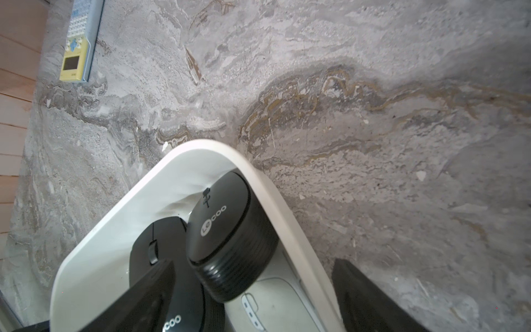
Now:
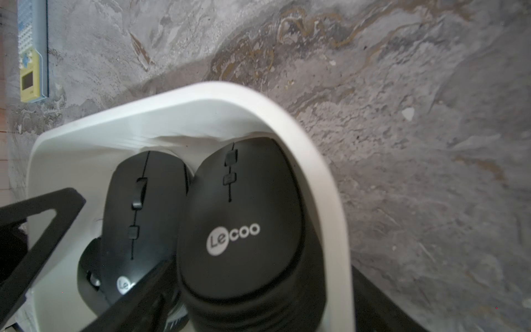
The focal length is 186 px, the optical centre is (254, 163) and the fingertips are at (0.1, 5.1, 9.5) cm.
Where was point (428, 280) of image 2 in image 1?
[420, 309]
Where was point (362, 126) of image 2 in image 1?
[383, 177]
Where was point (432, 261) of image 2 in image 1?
[426, 295]
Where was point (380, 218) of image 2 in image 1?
[388, 253]
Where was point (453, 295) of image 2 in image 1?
[438, 324]
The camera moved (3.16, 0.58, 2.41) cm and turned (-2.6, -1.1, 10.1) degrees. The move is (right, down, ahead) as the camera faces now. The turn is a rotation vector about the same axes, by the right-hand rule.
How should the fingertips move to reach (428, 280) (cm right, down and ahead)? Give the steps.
Match in image 1: (420, 309)
Lens distortion: small, but non-square pixels can throw off triangulation
Depth ~ 9.0 cm
Right of the camera ~ 8.5 cm
Down from the camera ~ 5.3 cm
From the fingertips = (right, down, depth) - fingertips = (8.5, 5.3, 9.0) - (0.1, 5.1, 9.5) = (8.4, 0.2, -0.5) cm
If I closed now, would that point be between the fingertips? no
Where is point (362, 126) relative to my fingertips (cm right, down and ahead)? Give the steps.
Match in image 1: (383, 177)
Lens distortion: small
Without the rotation = (383, 177) rotated by (2.6, 1.1, -10.1) degrees = (388, 145)
Shift in x = 388 - 362 = 26 px
Pixels from centre = 388 - 254 = 134 px
Depth = (focal length * move right - pixels from centre * move ahead) / shift = (186 * 3.16 - 134 * 2.41) / 26 = (587.76 - 322.94) / 26 = 264.82 / 26 = 10.2 cm
Right of the camera = (x - centre x) * depth / focal length = (362 - 254) * 10.2 / 186 = 5.9 cm
Down from the camera = (y - centre y) * depth / focal length = (126 - 163) * 10.2 / 186 = -2.0 cm
From the fingertips = (right, down, depth) - fingertips = (5.9, -2.0, 10.2) - (0.1, 5.1, 9.5) = (5.8, -7.1, 0.7) cm
If I closed now, would that point be between the fingertips? no
